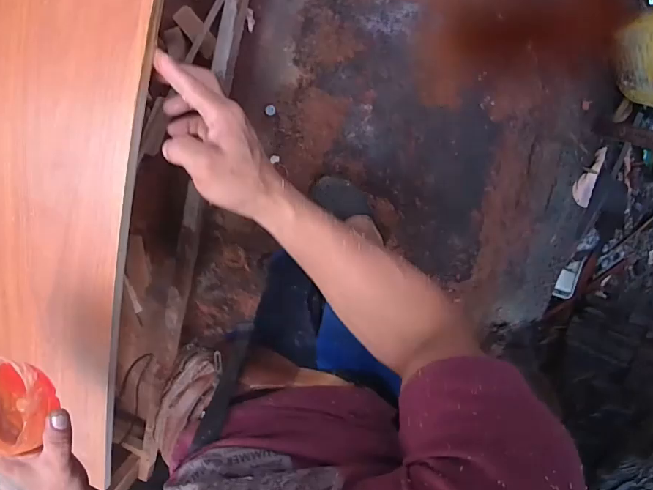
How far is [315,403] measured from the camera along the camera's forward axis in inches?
18.66

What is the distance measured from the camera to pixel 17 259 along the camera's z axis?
0.411m

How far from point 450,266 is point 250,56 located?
0.860 m

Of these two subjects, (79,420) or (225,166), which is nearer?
(225,166)

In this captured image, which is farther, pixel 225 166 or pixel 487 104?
pixel 487 104

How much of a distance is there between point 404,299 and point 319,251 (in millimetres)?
91

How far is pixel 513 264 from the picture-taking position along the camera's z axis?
1.306 meters

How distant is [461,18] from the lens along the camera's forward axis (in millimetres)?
1056

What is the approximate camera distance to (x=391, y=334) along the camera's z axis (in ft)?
1.374

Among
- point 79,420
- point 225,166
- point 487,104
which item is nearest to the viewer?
point 225,166

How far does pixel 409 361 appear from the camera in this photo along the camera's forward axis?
427mm

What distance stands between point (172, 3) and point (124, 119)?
0.981m

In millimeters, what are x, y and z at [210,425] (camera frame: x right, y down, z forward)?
(-115, 200, 451)

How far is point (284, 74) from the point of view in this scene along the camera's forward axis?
1.162 m

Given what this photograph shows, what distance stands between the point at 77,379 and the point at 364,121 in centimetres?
97.0

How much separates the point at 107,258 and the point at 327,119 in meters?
0.910

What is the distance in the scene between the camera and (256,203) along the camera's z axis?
1.216ft

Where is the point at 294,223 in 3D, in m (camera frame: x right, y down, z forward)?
(-0.028, -0.018, 0.384)

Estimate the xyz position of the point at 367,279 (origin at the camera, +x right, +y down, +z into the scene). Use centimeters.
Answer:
(3.7, 3.1, 40.3)

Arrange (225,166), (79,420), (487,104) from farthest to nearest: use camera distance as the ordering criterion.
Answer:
1. (487,104)
2. (79,420)
3. (225,166)

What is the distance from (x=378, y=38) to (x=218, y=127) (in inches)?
36.19

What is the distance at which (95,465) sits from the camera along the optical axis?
0.500 metres
